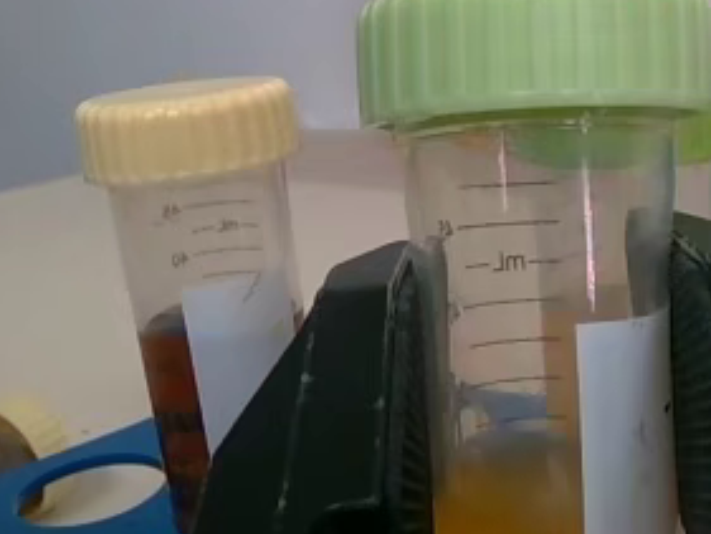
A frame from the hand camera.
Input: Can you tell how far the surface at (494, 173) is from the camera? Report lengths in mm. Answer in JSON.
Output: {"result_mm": 83}
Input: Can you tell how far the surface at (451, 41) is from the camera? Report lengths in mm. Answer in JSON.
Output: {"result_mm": 81}
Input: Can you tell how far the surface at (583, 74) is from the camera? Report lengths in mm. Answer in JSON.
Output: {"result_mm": 78}
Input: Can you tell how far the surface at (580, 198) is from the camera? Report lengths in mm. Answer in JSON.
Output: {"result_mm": 81}
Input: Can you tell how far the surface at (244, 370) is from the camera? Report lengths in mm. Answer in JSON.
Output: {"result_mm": 170}
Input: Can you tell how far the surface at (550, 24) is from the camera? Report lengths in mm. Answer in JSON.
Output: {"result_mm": 78}
